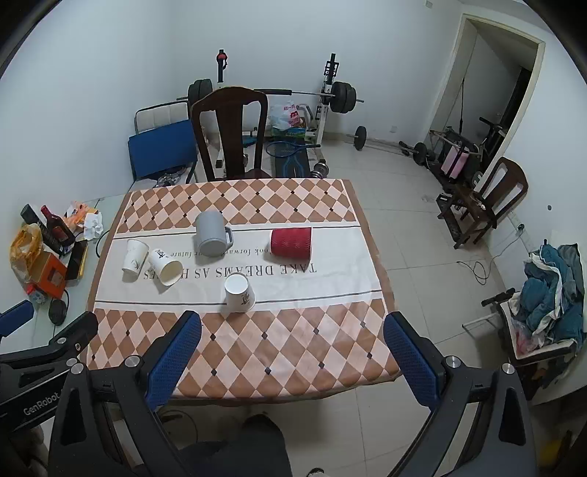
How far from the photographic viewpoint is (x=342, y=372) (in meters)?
0.46

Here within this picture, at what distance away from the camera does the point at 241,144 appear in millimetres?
1174

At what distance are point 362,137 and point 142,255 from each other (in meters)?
2.55

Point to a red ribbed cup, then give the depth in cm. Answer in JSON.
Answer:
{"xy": [291, 241], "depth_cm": 56.3}

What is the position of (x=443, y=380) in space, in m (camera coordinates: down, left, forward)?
(0.050, -0.059, 0.062)

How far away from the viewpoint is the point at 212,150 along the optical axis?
2.16 metres

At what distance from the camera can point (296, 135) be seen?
198.7cm

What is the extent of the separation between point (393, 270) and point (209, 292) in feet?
4.49

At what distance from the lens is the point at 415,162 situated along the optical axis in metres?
2.54

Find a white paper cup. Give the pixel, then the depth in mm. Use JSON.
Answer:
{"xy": [134, 259], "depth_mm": 509}

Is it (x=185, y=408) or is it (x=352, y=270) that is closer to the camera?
(x=352, y=270)

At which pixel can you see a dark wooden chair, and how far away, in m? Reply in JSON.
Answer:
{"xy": [231, 136], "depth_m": 1.116}

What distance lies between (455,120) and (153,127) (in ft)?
11.60

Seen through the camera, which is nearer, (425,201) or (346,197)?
(346,197)

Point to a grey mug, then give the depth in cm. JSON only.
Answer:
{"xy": [211, 235], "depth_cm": 54.8}

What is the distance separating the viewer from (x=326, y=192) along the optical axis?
786 mm

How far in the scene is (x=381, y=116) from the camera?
7.555ft

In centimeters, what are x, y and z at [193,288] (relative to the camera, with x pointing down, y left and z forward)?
(10.0, 24.4, 53.8)

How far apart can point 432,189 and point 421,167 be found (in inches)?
18.53

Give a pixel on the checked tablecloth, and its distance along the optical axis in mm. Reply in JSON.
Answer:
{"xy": [257, 341], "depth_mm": 480}

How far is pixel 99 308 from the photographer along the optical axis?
0.46m

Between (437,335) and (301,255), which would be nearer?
(301,255)
